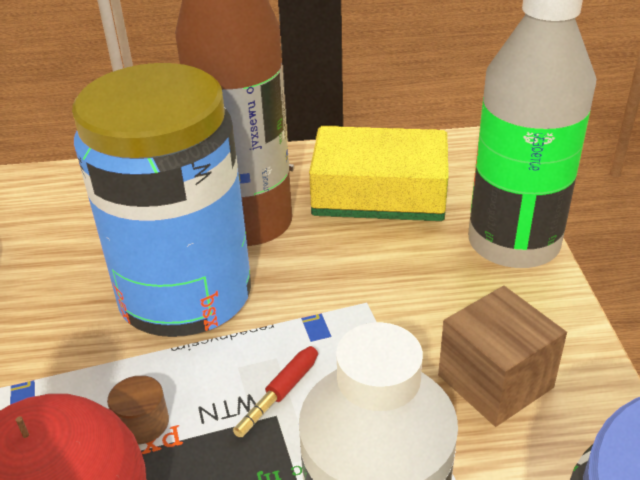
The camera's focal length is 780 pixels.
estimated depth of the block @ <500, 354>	0.378 metres
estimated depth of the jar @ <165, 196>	0.385 metres
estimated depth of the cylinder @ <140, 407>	0.385 metres
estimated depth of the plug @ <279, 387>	0.408 metres
